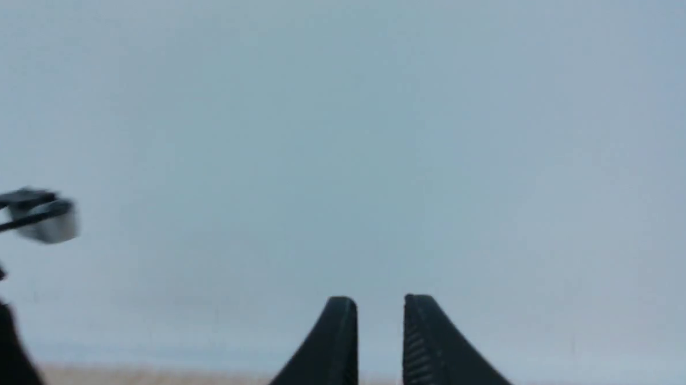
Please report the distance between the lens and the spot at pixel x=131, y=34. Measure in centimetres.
roughly 48.5 cm
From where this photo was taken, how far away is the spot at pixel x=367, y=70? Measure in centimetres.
roughly 45.5 cm
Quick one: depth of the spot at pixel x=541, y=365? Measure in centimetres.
roughly 49.8 cm
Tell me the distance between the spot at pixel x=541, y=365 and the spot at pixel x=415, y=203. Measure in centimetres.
roughly 20.1 cm
